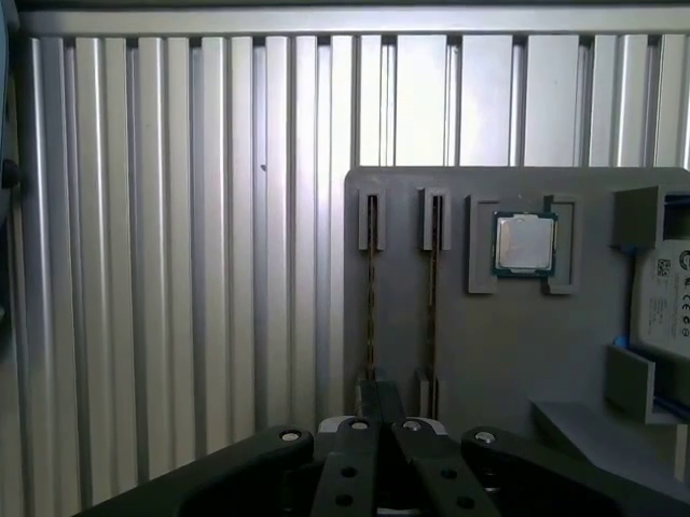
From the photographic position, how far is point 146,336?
275 mm

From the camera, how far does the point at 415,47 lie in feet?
0.837

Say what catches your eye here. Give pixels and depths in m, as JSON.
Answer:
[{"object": "twin stick", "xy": [433, 284], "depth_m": 0.255}, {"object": "ram", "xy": [372, 284], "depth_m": 0.256}, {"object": "ribbed aluminium table", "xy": [162, 269], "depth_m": 0.271}, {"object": "flat grey holder plate", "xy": [484, 365], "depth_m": 0.260}]

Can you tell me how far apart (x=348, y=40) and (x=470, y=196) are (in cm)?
12.0

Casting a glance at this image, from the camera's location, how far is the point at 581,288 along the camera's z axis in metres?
0.255

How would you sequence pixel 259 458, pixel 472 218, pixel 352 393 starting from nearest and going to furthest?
pixel 259 458 < pixel 472 218 < pixel 352 393

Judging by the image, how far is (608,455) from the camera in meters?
0.196

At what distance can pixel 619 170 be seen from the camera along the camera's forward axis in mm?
250

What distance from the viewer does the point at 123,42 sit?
26.3 centimetres

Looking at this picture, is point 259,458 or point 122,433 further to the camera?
point 122,433

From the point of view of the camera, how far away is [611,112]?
0.253m

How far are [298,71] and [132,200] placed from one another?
133 millimetres

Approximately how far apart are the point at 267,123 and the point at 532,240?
17.2cm

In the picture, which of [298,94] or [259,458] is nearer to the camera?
[259,458]

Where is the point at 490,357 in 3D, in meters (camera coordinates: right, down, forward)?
(0.088, 0.057, 0.260)

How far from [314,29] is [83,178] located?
173 mm

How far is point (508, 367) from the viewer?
260mm

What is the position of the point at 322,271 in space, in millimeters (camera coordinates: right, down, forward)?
(-14, 6, 268)
